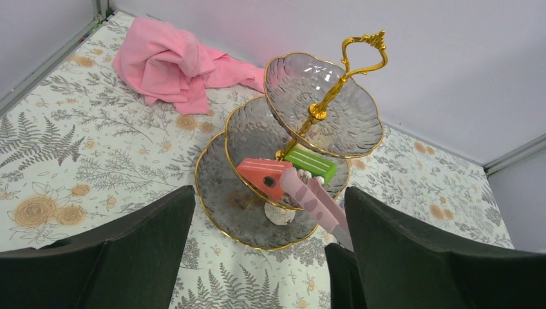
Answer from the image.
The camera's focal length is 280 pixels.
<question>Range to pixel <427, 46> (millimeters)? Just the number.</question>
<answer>613</answer>
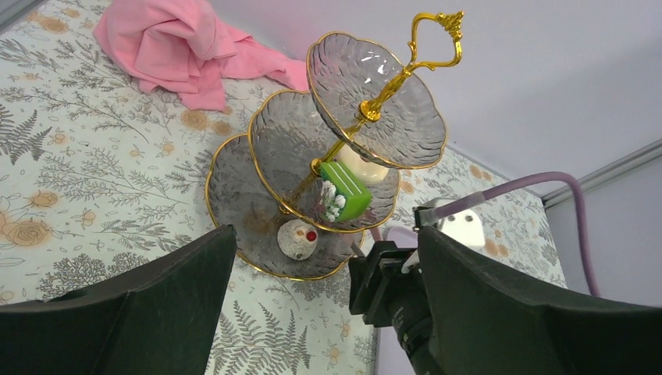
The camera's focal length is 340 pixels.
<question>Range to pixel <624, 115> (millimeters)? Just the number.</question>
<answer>705</answer>
